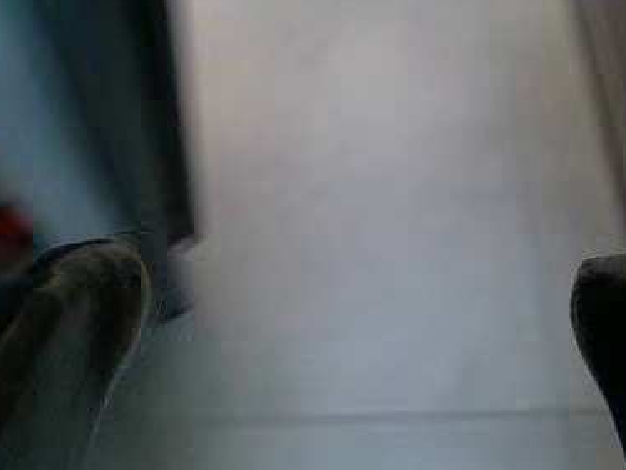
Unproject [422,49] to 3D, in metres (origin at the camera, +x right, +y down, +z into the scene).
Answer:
(0.139, -0.235, 0.849)

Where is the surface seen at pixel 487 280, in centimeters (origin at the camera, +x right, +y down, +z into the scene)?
(19.7, 5.0, 77.0)

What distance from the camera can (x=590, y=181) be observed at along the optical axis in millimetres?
822

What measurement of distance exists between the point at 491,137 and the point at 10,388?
813 millimetres

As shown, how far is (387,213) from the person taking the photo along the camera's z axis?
2.555 feet

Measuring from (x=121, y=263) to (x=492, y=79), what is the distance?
82.1 centimetres

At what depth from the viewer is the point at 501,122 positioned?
0.836 m

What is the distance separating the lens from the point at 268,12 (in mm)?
830

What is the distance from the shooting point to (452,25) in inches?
34.13

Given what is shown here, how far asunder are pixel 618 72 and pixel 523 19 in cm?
14.3

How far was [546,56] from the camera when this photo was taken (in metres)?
0.878

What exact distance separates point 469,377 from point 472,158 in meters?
0.259

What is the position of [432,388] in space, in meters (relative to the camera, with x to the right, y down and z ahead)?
(0.125, 0.160, 0.720)

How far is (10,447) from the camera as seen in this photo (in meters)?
0.064

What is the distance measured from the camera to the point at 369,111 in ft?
2.666

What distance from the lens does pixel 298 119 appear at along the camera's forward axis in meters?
0.796

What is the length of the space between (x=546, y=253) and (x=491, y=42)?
0.286m
